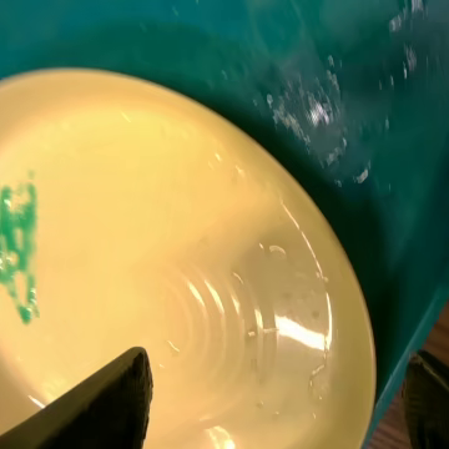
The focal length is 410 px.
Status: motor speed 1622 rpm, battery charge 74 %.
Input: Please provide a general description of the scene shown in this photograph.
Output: A glossy, pale yellow plate with a green marking near its left side rests on a dark teal surface that bears some whitish glare. Dark gripper fingers are visible at the lower left and right edges, and a small brownish area appears at the lower right.
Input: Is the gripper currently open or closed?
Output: The gripper is open.
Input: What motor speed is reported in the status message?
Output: The reported motor speed is 1622 rpm.
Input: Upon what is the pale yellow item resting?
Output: A dark teal surface.
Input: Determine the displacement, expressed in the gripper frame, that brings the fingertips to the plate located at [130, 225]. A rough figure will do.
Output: left by 0.06 m, up by 0.01 m, forward by 0.07 m
